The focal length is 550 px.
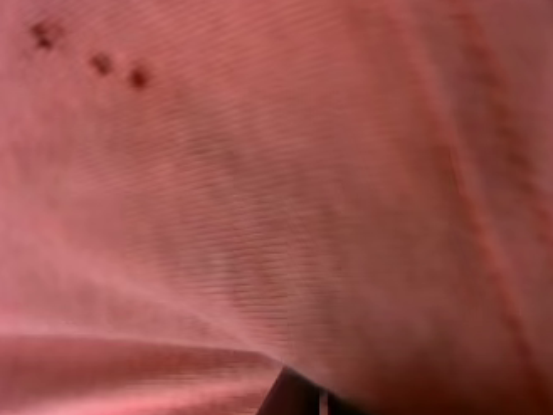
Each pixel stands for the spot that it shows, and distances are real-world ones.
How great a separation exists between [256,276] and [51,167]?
0.042 m

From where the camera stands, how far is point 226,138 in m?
0.082

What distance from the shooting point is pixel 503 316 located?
0.078 m

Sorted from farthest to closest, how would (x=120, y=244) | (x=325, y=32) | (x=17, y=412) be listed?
(x=17, y=412), (x=120, y=244), (x=325, y=32)

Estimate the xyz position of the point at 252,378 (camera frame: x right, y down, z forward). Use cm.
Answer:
(-0.4, 3.0, 9.9)

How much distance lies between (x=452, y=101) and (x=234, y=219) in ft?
0.121

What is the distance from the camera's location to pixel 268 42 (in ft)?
0.243

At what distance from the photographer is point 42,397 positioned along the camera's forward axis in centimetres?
12.2

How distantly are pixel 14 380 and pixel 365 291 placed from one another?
0.085 meters

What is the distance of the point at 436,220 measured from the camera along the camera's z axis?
7.6cm

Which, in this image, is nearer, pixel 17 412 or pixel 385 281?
pixel 385 281

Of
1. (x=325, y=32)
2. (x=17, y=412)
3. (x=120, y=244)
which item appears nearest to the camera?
(x=325, y=32)

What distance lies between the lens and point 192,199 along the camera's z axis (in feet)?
0.286

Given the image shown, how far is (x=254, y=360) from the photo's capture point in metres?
0.097

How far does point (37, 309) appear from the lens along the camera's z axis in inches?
4.46

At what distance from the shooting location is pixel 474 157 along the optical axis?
2.79 inches

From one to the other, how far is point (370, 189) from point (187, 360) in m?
0.051

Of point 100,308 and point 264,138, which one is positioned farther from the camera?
point 100,308

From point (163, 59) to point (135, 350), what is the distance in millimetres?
57

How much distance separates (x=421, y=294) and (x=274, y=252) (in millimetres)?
23

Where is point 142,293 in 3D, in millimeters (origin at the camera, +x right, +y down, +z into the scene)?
(-23, 15, 99)

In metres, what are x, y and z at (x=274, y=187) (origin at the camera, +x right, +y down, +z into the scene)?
(0.000, -0.003, 0.081)
